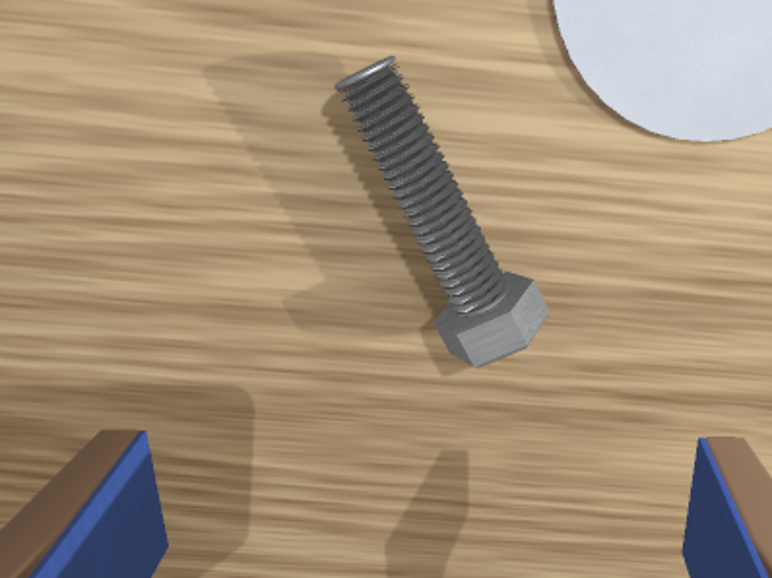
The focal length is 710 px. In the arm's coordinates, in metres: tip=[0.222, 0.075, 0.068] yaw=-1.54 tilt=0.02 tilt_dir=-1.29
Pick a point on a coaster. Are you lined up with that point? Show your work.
Coaster: pixel (720, 4)
Going straight down, the gripper lands at: (448, 258)
Gap right in the image ≈ 0.079 m
Gap up in the image ≈ 0.074 m
Image right, in the arm's axes = (cos(yaw), sin(yaw)) = (cos(-1.54), sin(-1.54)) = (0.031, -1.000)
Image up, in the arm's axes = (-sin(yaw), cos(yaw)) = (1.000, 0.031)
Move = gap right × image right + gap up × image up = 0.079 × (0.031, -1.000) + 0.074 × (1.000, 0.031) = (0.076, -0.077) m
Goal = tip + move = (0.222, 0.075) + (0.076, -0.077) = (0.298, -0.002) m
Distance to move = √(0.076² + (-0.077)²) = 0.108 m
Lined up (within 0.02 m)? 0.108 ≥ 0.02, so no
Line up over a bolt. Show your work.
Bolt: pixel (443, 224)
Going straight down, the gripper lands at: (448, 258)
Gap right in the image ≈ -0.002 m
Gap up in the image ≈ 0.012 m
Image right, in the arm's axes = (cos(yaw), sin(yaw)) = (cos(-1.54), sin(-1.54)) = (0.031, -1.000)
Image up, in the arm's axes = (-sin(yaw), cos(yaw)) = (1.000, 0.031)
Move = gap right × image right + gap up × image up = -0.002 × (0.031, -1.000) + 0.012 × (1.000, 0.031) = (0.012, 0.002) m
Goal = tip + move = (0.222, 0.075) + (0.012, 0.002) = (0.234, 0.077) m
Distance to move = √(0.012² + 0.002²) = 0.012 m
Already lined up (within 0.02 m)? 0.012 < 0.02, so yes
